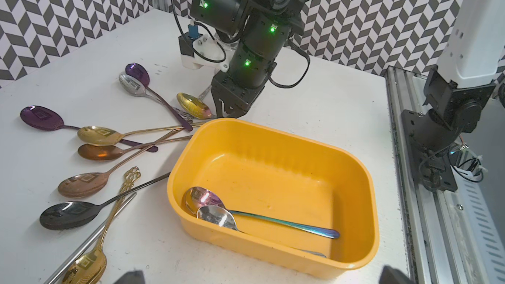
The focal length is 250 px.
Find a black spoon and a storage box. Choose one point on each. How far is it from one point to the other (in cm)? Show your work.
Black spoon: at (67, 215), depth ≈ 28.5 cm
Storage box: at (274, 173), depth ≈ 38.6 cm
Difference in the image plane ≈ 25.2 cm
Depth difference = 38.6 − 28.5 = 10.1 cm
Straight-line distance = √(difference in the image plane² + depth difference²) = √(25.2² + 10.1²) = 27.1 cm
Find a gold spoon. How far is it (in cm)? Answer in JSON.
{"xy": [84, 273], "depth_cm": 25.2}
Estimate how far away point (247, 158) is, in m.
0.394
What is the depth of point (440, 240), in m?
0.345
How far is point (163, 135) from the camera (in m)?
0.409
